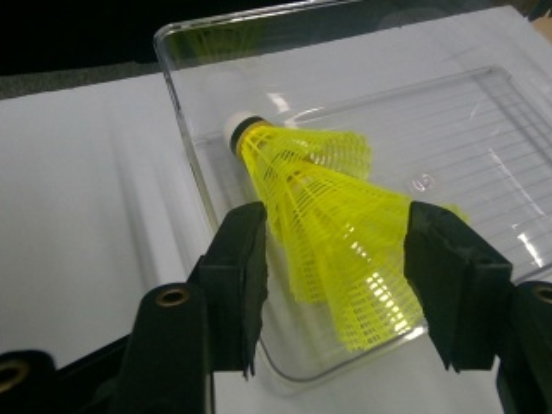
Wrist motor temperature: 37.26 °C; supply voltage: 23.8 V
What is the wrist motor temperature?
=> 37.26 °C
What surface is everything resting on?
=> A flat white surface
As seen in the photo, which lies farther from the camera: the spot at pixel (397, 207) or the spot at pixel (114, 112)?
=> I think the spot at pixel (114, 112).
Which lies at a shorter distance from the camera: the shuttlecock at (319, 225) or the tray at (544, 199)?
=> The shuttlecock is closer.
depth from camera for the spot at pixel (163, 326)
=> Its depth is about 6.3 centimetres.
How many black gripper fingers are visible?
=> There are two black gripper fingers.
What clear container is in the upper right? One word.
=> Tray
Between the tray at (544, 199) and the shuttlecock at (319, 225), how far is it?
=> Close to 18.1 centimetres.
